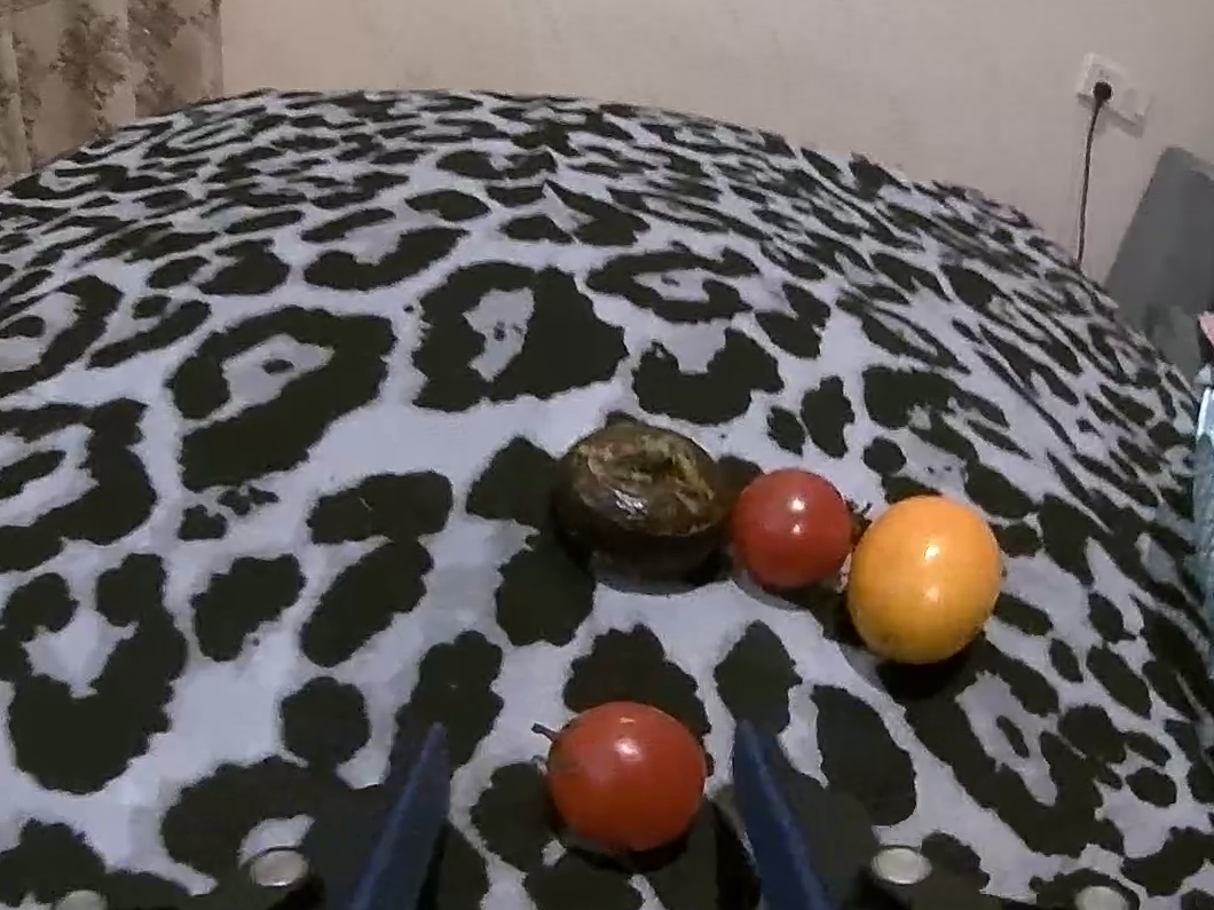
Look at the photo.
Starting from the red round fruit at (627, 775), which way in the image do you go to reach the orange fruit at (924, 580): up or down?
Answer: Up.
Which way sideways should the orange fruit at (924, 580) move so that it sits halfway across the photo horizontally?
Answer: Left.
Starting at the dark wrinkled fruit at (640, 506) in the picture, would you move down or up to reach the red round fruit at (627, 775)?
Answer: Down.
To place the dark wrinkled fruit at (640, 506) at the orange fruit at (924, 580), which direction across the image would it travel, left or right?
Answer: Right.
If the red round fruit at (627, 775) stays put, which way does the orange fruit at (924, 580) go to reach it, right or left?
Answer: Left.
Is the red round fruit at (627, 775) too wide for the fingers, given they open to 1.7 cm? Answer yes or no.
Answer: Yes.
